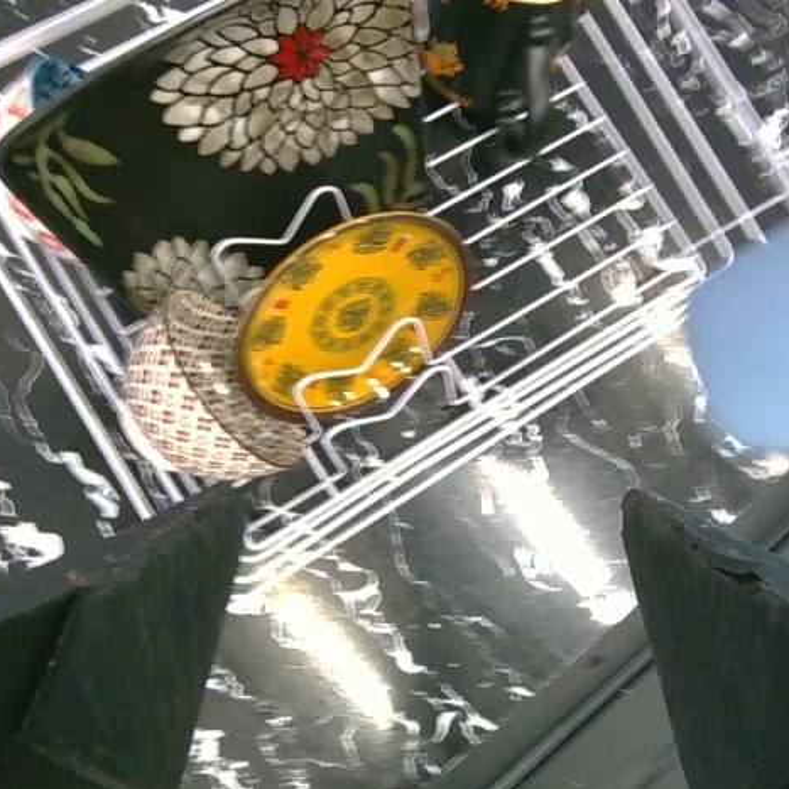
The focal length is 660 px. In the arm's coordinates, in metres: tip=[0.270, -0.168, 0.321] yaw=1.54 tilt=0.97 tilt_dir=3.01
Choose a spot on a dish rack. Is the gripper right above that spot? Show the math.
Dish rack: pixel (683, 240)
Going straight down, the gripper lands at: (377, 482)
Gap right in the picture ~ 0.225 m
Gap up in the picture ~ 0.182 m
Picture right, in the arm's axes = (cos(yaw), sin(yaw)) = (cos(1.54), sin(1.54)) = (0.031, 1.000)
Picture up, in the arm's axes = (-sin(yaw), cos(yaw)) = (-1.000, 0.031)
Move = gap right * picture right + gap up * picture up = 0.225 * (0.031, 1.000) + 0.182 * (-1.000, 0.031) = (-0.175, 0.231) m
Goal = tip + move = (0.270, -0.168) + (-0.175, 0.231) = (0.095, 0.063) m
Length of the move = sqrt((-0.175)**2 + 0.231**2) = 0.290 m
Lined up (within 0.02 m)? 0.290 >= 0.02, so no
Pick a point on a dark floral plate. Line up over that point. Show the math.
Dark floral plate: pixel (195, 142)
Going straight down, the gripper lands at: (377, 482)
Gap right in the picture ~ -0.098 m
Gap up in the picture ~ 0.165 m
Picture right, in the arm's axes = (cos(yaw), sin(yaw)) = (cos(1.54), sin(1.54)) = (0.031, 1.000)
Picture up, in the arm's axes = (-sin(yaw), cos(yaw)) = (-1.000, 0.031)
Move = gap right * picture right + gap up * picture up = -0.098 * (0.031, 1.000) + 0.165 * (-1.000, 0.031) = (-0.168, -0.093) m
Goal = tip + move = (0.270, -0.168) + (-0.168, -0.093) = (0.102, -0.261) m
Length of the move = sqrt((-0.168)**2 + (-0.093)**2) = 0.192 m
Lined up to begin with (within 0.02 m)? 0.192 >= 0.02, so no
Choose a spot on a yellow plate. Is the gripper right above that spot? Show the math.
Yellow plate: pixel (382, 269)
Going straight down, the gripper lands at: (377, 482)
Gap right in the picture ~ -0.004 m
Gap up in the picture ~ 0.120 m
Picture right, in the arm's axes = (cos(yaw), sin(yaw)) = (cos(1.54), sin(1.54)) = (0.031, 1.000)
Picture up, in the arm's axes = (-sin(yaw), cos(yaw)) = (-1.000, 0.031)
Move = gap right * picture right + gap up * picture up = -0.004 * (0.031, 1.000) + 0.120 * (-1.000, 0.031) = (-0.120, 0.000) m
Goal = tip + move = (0.270, -0.168) + (-0.120, 0.000) = (0.150, -0.168) m
Length of the move = sqrt((-0.120)**2 + 0.000**2) = 0.120 m
Lined up (within 0.02 m)? 0.120 >= 0.02, so no
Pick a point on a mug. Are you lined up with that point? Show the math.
Mug: pixel (492, 51)
Going straight down, the gripper lands at: (377, 482)
Gap right in the picture ~ 0.059 m
Gap up in the picture ~ 0.258 m
Picture right, in the arm's axes = (cos(yaw), sin(yaw)) = (cos(1.54), sin(1.54)) = (0.031, 1.000)
Picture up, in the arm's axes = (-sin(yaw), cos(yaw)) = (-1.000, 0.031)
Move = gap right * picture right + gap up * picture up = 0.059 * (0.031, 1.000) + 0.258 * (-1.000, 0.031) = (-0.256, 0.067) m
Goal = tip + move = (0.270, -0.168) + (-0.256, 0.067) = (0.014, -0.101) m
Length of the move = sqrt((-0.256)**2 + 0.067**2) = 0.265 m
Lined up (within 0.02 m)? 0.265 >= 0.02, so no
